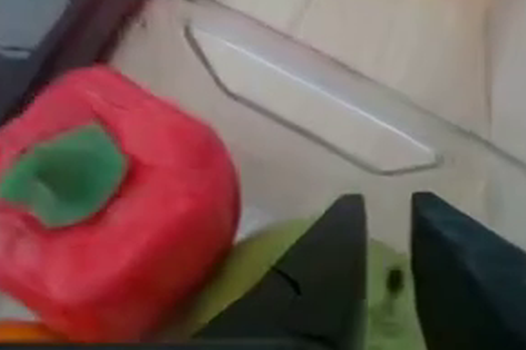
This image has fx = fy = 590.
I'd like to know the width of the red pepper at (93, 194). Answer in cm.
Around 6.5 centimeters
